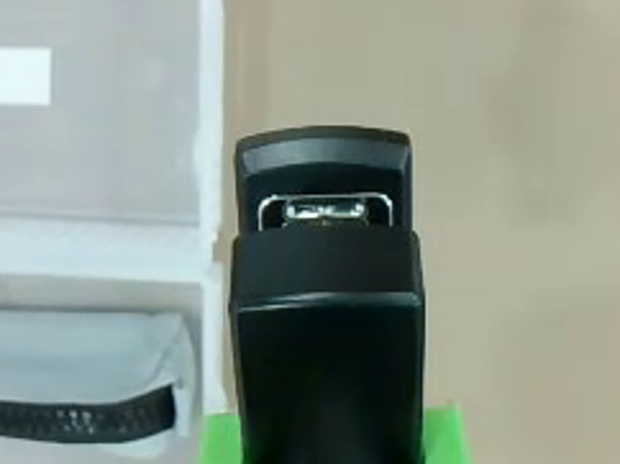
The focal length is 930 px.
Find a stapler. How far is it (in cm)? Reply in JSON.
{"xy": [324, 421], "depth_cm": 12.3}
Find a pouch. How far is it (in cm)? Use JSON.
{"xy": [26, 372], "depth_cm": 56.9}
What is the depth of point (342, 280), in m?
0.120
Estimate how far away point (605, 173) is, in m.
0.542
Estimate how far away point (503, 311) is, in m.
0.563
